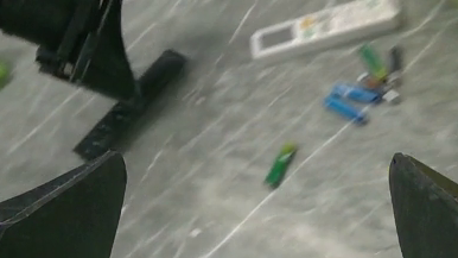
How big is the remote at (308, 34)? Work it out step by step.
True size ≈ 15.2 cm
Edges: (252, 51), (399, 8)
Size in pixels = √((399 − 252)² + (51 − 8)²) = 153 px
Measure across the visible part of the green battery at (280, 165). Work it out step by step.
True size ≈ 4.2 cm
Edges: (270, 185), (292, 144)
Size in pixels = √((292 − 270)² + (185 − 144)²) = 47 px
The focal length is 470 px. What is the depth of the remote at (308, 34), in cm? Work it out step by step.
Depth = focal length × true size / size in pixels = 470 × 15.2 / 153 = 46.7 cm
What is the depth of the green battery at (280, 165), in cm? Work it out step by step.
Depth = focal length × true size / size in pixels = 470 × 4.2 / 47 = 42.0 cm
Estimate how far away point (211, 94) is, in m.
0.49
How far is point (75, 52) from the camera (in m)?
0.42
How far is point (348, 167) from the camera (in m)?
0.40
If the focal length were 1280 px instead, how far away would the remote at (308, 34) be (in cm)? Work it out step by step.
Depth = focal length × true size / size in pixels = 1280 × 15.2 / 153 = 127.2 cm
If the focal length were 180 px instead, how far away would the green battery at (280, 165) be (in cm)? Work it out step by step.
Depth = focal length × true size / size in pixels = 180 × 4.2 / 47 = 16.1 cm
